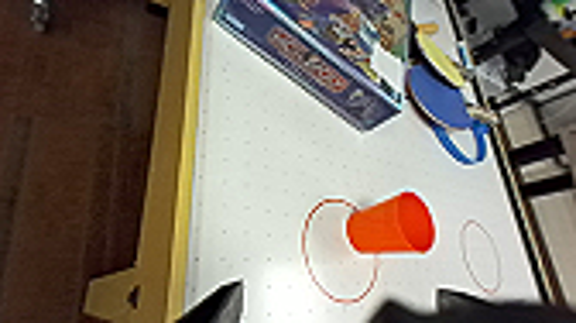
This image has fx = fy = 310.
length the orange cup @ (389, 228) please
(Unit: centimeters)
10.1 centimetres
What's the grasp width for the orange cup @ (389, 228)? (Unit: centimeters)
5.4 centimetres
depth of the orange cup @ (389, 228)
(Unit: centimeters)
34.8 centimetres
